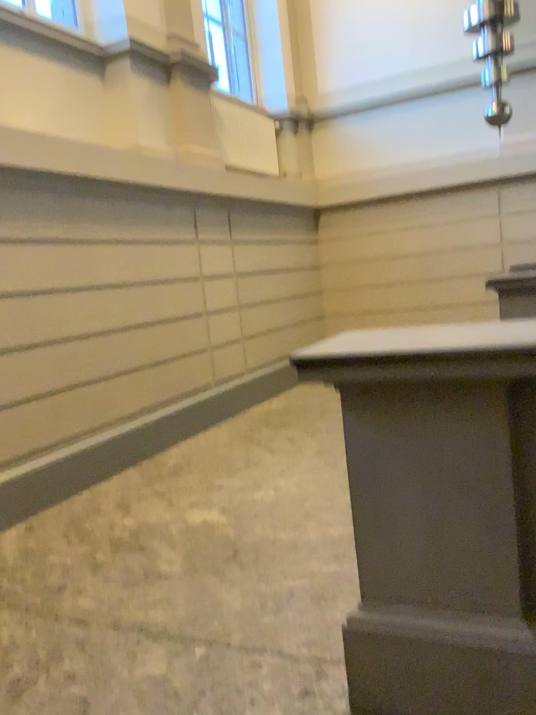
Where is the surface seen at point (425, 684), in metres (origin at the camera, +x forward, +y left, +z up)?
(1.67, -0.39, -0.81)

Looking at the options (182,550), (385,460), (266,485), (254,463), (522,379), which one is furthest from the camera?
(254,463)

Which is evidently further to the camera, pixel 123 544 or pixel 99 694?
pixel 123 544

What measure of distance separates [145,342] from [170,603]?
261cm

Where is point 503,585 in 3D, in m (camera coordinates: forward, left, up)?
(1.60, -0.56, -0.54)

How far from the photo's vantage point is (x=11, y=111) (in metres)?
4.18

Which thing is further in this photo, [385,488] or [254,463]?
[254,463]

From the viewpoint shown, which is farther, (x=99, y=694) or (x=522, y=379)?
(x=99, y=694)

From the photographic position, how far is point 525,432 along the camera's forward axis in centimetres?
152

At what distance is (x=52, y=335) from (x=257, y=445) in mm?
1640

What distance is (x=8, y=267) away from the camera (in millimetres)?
3656

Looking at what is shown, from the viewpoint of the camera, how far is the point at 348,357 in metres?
1.59

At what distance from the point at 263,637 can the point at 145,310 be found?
3073 mm

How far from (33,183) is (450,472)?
3.18 metres

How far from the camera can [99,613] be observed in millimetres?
2473

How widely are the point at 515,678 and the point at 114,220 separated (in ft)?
12.5

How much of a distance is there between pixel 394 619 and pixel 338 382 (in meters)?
0.63

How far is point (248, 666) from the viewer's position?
2037 mm

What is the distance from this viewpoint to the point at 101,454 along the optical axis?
4270 millimetres

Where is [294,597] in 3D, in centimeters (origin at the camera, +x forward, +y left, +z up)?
(243, -10, -87)

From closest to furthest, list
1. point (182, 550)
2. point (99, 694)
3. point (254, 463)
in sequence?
point (99, 694)
point (182, 550)
point (254, 463)

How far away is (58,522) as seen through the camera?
11.5 feet

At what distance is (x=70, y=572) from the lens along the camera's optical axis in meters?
2.86
